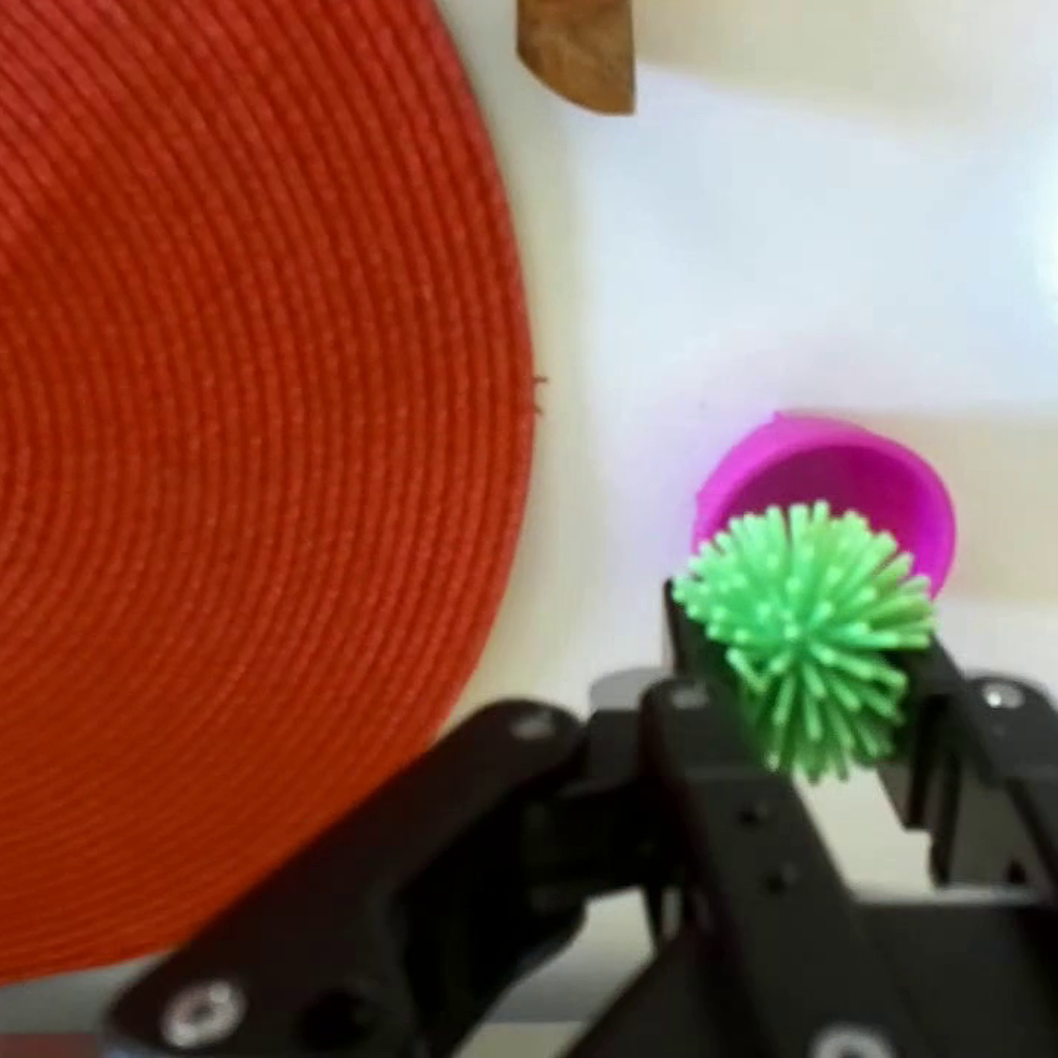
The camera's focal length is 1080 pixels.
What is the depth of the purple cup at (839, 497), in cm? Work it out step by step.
Physical span ≈ 5.8 cm
Opposite edges: (709, 473), (954, 519)
Span in pixels = √((954 − 709)² + (519 − 473)²) = 249 px
Distance from the camera = focal length × physical span / span in pixels = 1080 × 5.8 / 249 = 25.2 cm
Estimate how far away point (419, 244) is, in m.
0.238
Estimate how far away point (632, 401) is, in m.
0.261
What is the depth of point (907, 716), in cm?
13.3
